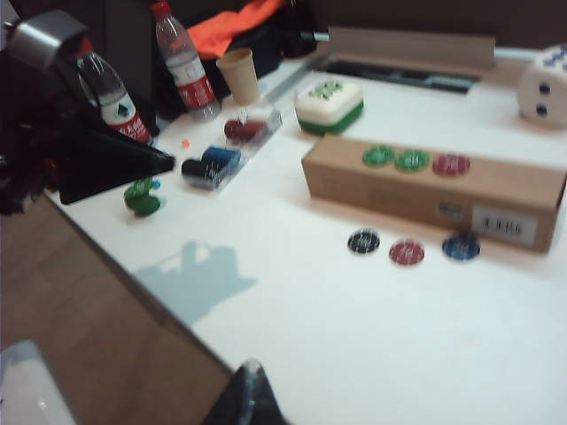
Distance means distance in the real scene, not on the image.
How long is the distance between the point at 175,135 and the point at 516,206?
64.1 cm

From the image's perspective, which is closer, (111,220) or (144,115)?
(111,220)

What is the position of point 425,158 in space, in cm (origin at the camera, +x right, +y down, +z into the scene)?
(15.9, -6.1, 46.8)

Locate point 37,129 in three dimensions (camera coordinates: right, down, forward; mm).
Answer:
(-175, -57, 282)

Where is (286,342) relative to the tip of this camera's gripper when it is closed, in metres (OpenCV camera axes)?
(0.007, 0.099, 0.322)

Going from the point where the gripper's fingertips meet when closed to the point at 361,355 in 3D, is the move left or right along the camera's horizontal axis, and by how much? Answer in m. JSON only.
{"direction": "right", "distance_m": 0.079}

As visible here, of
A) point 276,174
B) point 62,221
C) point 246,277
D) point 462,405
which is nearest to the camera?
point 462,405

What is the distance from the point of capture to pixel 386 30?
80.8cm

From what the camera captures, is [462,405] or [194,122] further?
[194,122]

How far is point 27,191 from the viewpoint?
0.269 meters

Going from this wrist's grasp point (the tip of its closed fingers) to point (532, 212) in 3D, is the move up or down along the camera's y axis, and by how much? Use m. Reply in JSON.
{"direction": "up", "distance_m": 0.036}

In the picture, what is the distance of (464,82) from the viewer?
2.273ft

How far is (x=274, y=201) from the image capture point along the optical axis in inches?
23.26

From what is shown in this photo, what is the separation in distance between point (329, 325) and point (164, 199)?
376 millimetres

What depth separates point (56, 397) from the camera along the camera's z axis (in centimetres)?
44.9

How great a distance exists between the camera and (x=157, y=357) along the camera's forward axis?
135.1cm

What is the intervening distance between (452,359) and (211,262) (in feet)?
1.006

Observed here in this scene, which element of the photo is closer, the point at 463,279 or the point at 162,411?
the point at 463,279

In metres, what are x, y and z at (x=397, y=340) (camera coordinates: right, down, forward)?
(0.105, 0.125, 0.389)

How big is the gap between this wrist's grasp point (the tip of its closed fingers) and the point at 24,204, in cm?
23.8

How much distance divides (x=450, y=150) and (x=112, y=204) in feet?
1.811

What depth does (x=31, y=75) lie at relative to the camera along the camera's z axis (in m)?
0.262

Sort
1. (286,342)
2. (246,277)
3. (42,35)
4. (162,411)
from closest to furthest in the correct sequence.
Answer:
1. (42,35)
2. (286,342)
3. (246,277)
4. (162,411)

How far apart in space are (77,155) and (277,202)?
1.060 ft

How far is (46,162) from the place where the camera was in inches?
11.32

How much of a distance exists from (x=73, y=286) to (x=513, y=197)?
1.776 m

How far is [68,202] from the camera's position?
1.011 ft
